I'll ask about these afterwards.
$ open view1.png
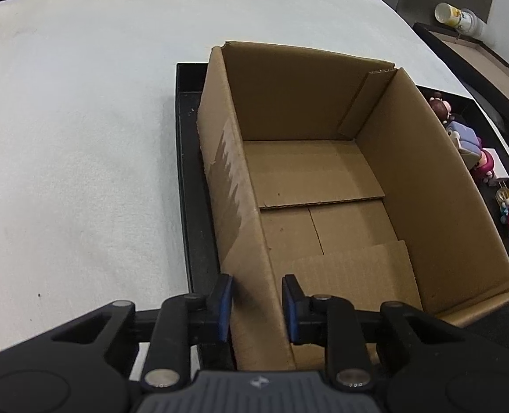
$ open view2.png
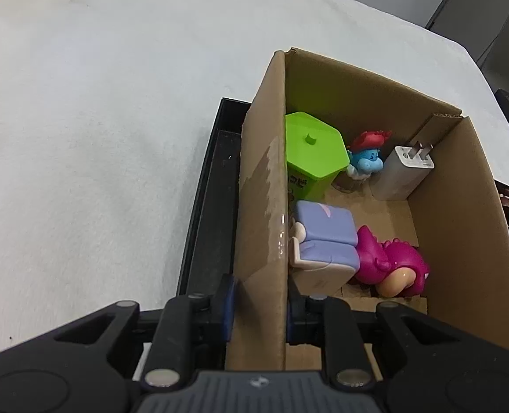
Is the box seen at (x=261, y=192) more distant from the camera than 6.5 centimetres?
yes
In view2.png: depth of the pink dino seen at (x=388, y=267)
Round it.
roughly 19 centimetres
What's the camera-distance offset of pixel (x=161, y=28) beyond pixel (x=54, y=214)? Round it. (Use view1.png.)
roughly 16 centimetres
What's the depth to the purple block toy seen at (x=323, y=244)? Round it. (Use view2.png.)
roughly 18 centimetres
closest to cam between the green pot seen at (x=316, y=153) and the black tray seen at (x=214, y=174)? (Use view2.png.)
the green pot
